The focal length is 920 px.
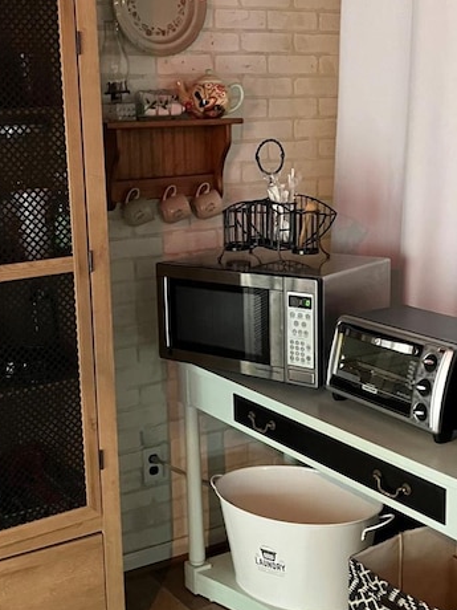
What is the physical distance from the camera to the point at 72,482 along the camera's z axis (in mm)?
2457

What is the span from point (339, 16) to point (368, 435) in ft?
5.51

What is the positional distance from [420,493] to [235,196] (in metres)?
1.38

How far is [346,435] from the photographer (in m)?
2.14

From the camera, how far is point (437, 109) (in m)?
2.66

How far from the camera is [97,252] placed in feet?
7.78

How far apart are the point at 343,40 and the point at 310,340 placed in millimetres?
1178

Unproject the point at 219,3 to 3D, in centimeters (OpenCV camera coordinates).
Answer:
(-3, -96, 292)

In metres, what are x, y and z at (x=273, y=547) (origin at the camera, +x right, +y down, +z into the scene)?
(0.13, 0.68, 2.59)

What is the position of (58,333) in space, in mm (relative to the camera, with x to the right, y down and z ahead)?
(-442, 74, 2378)

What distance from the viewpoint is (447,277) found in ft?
8.81

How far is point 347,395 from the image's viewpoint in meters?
2.23

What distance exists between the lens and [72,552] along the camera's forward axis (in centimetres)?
247

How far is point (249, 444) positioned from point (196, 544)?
484 mm

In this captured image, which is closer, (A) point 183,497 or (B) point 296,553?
(B) point 296,553

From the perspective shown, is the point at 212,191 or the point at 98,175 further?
the point at 212,191

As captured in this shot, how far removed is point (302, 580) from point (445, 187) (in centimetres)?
118

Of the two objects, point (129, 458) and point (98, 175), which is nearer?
point (98, 175)

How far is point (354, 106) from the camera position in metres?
3.00

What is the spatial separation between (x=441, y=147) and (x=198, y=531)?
1.37 metres

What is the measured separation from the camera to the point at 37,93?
7.40ft
